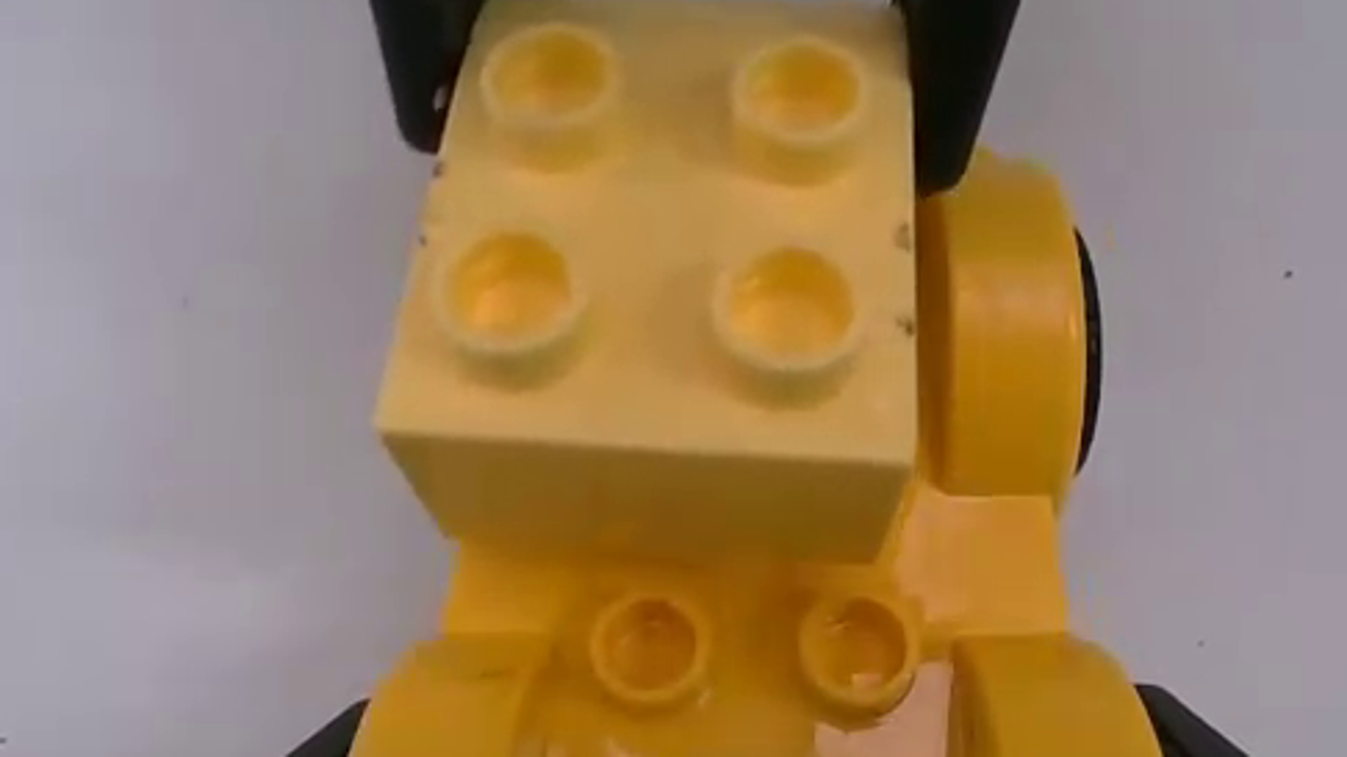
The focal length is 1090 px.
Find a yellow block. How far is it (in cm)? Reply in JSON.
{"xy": [655, 359], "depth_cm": 6.9}
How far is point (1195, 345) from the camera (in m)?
0.12
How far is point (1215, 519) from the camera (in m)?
0.11
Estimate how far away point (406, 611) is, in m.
0.11
